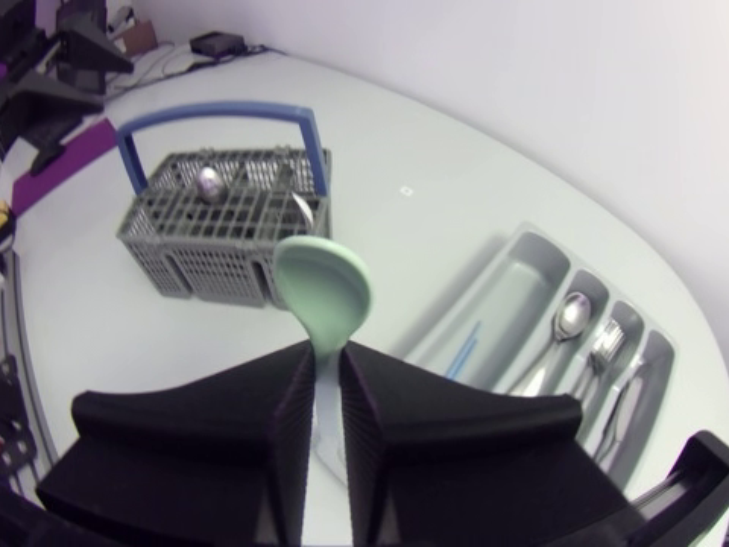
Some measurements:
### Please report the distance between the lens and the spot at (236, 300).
Approx. 0.376 metres.

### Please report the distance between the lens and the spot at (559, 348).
Approx. 0.361 metres.

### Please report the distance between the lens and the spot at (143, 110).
Approx. 0.714 metres.

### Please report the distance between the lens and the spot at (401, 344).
Approx. 0.369 metres.

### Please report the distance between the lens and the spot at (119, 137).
Approx. 0.263 metres.

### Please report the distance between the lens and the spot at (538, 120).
Approx. 0.541 metres.

